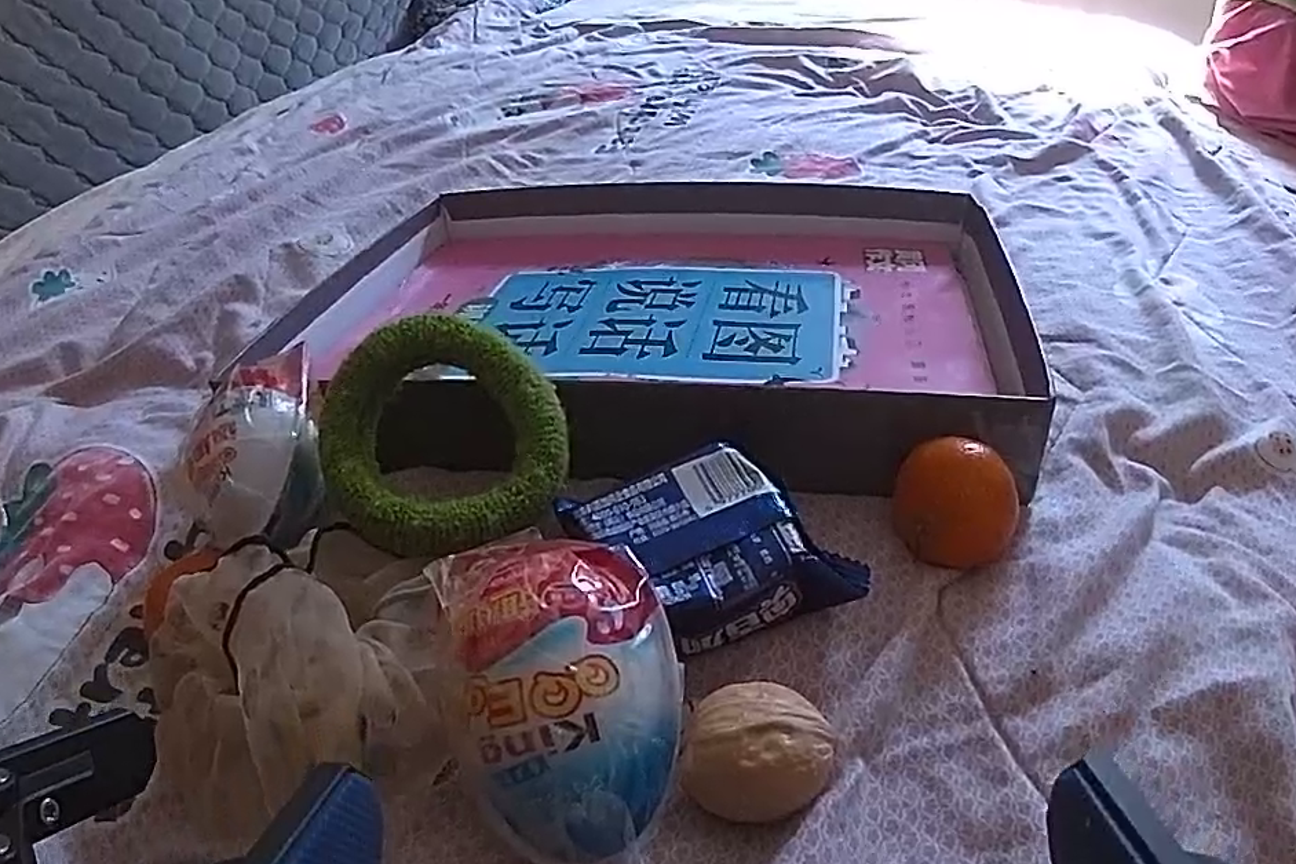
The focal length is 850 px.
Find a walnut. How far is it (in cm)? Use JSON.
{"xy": [760, 748], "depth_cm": 17.6}
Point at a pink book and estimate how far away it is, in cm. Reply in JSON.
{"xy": [703, 339], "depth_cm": 34.4}
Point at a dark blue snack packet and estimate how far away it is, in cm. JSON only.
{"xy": [716, 546], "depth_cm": 21.6}
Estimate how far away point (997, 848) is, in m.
0.17
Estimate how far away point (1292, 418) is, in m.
0.29
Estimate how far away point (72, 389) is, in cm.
35.7
